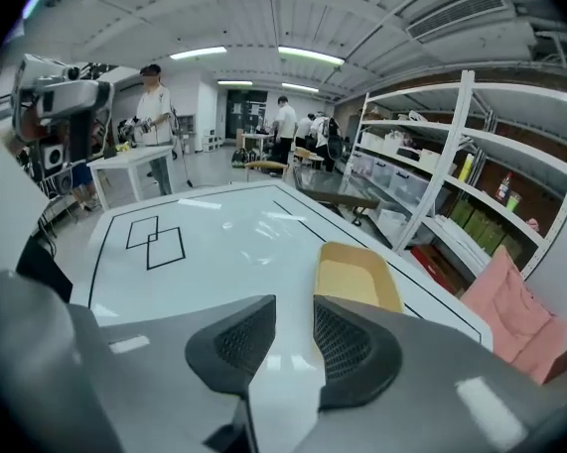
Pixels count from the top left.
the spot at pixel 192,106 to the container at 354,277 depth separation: 3.34 m.
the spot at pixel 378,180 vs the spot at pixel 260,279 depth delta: 1.57 m.
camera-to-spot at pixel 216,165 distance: 3.63 m.
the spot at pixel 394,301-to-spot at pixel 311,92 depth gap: 4.47 m.
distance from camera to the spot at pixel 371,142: 2.09 m.
